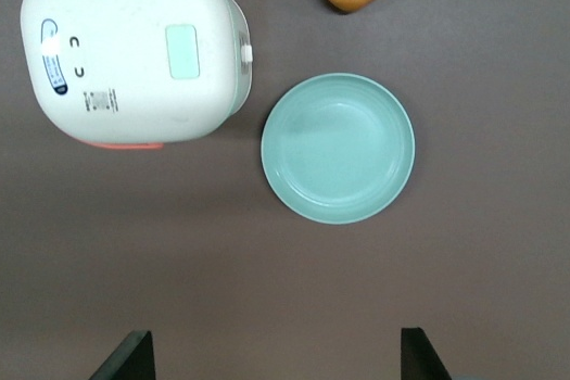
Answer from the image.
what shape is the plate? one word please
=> round
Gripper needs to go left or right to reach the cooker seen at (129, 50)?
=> left
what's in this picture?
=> a white appliance that looks like a rice cooker sits next to an empty light teal plate on a brownish-grey surface, with two dark gripper fingers at the bottom edge and a bit of something orange at the top.
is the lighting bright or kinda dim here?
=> the lighting is a bit dim, especially toward the edges.
